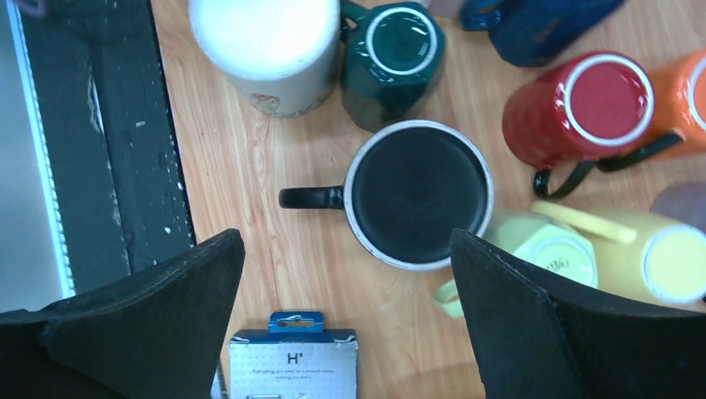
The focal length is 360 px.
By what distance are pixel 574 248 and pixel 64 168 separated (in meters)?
0.442

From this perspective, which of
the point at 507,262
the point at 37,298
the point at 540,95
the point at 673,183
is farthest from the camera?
the point at 673,183

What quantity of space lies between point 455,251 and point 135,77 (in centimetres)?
34.8

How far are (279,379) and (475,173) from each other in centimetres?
24.3

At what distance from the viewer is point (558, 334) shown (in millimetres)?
75

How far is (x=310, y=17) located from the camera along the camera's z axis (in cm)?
23.5

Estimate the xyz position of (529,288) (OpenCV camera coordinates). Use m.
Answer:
(0.044, 0.022, 0.086)

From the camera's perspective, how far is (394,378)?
35.1 centimetres

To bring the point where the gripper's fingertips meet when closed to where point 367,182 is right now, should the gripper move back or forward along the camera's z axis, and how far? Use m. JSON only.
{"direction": "forward", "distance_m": 0.091}

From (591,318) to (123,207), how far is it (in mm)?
380

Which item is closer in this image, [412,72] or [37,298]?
[412,72]

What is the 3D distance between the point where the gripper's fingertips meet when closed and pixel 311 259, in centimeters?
20.7

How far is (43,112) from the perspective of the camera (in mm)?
337

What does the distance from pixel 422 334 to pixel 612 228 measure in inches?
7.45

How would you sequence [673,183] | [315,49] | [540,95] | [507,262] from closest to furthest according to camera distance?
[507,262]
[315,49]
[540,95]
[673,183]

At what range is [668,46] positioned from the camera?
0.360 meters

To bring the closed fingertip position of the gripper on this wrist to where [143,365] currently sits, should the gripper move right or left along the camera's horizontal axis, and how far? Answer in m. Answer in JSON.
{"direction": "left", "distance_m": 0.040}

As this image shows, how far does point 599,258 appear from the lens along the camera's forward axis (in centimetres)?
28.4

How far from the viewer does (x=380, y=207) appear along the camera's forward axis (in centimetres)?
24.1

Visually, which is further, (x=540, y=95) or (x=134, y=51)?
(x=134, y=51)

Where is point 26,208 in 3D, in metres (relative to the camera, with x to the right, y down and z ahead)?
(-0.308, 0.010, 0.337)

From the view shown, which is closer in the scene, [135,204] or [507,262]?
[507,262]

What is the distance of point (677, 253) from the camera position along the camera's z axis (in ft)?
0.830

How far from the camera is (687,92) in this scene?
0.894ft

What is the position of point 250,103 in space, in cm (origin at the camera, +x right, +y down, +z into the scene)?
(-9.2, -8.7, 33.0)

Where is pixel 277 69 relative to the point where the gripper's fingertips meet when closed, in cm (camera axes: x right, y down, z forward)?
(-4.2, -10.3, 8.6)

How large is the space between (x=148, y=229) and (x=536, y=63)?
407 mm
